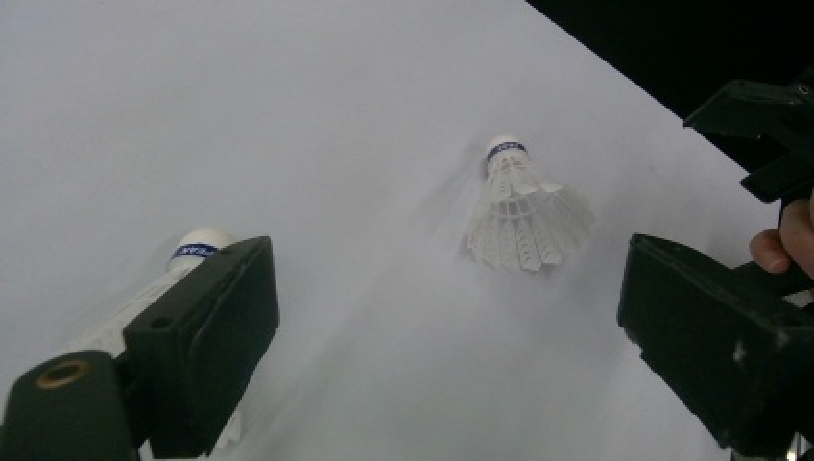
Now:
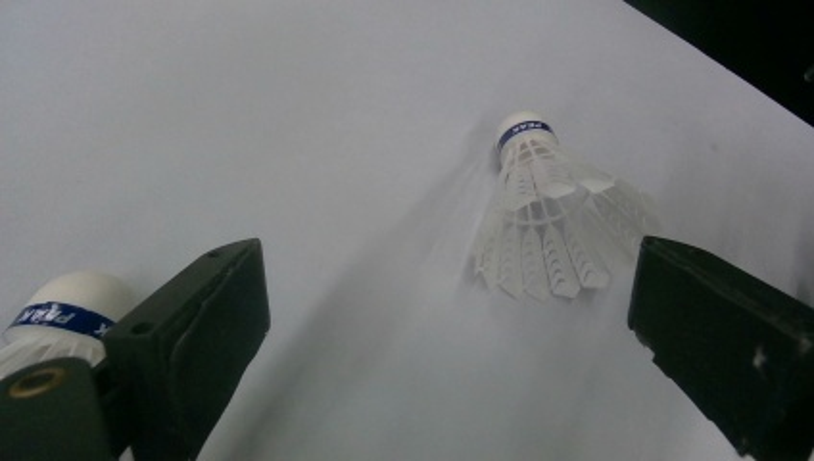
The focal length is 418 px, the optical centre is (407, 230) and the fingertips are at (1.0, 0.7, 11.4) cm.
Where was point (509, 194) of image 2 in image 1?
[493, 192]
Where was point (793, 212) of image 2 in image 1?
[708, 220]
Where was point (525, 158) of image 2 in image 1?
[505, 168]
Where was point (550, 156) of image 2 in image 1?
[523, 168]
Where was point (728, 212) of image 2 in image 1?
[657, 217]
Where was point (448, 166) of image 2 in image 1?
[448, 171]
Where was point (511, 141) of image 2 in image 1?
[496, 156]
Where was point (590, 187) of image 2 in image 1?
[550, 191]
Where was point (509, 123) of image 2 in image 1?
[495, 142]
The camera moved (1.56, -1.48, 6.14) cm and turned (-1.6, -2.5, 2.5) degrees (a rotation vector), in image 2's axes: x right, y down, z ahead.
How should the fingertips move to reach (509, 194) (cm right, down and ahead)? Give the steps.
Same point in image 1: (493, 192)
Lens distortion: small
Corrected for the turn = (493, 192) rotated by (1.6, 2.5, -2.5) degrees = (510, 176)
Parallax in y = 176 - 194 = -18 px
Pixels from centre = 176 - 230 = -54 px
Depth = (focal length · move down - pixels from centre · move ahead) / parallax = (418 · (-1.48) - (-54) · 6.14) / (-18) = (-618.64 - (-331.56)) / (-18) = -287.08 / (-18) = 15.9 cm
Right of the camera = (x - centre x) · depth / focal length = (509 - 407) · 15.9 / 418 = 3.9 cm
Down from the camera = (y - centre y) · depth / focal length = (194 - 230) · 15.9 / 418 = -1.4 cm
Offset = (right, down, depth) - fingertips = (3.9, -1.4, 15.9) - (1.0, 0.7, 11.4) = (2.9, -2.1, 4.5) cm
Between the fingers? no
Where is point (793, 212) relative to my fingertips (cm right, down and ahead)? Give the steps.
Same point in image 1: (708, 220)
Lens distortion: small
Corrected for the turn = (708, 220) rotated by (1.6, 2.5, -2.5) degrees = (736, 194)
Parallax in x = 736 - 793 = -57 px
Pixels from centre = 736 - 407 = 329 px
Depth = (focal length · move right - pixels from centre · move ahead) / parallax = (418 · 1.56 - 329 · 6.14) / (-57) = (652.08 - 2020.06) / (-57) = -1367.98 / (-57) = 24.0 cm
Right of the camera ≈ 22.4 cm
Down from the camera ≈ -1.1 cm
Offset = (right, down, depth) - fingertips = (22.4, -1.1, 24.0) - (1.0, 0.7, 11.4) = (21.4, -1.8, 12.6) cm
Between the fingers? no
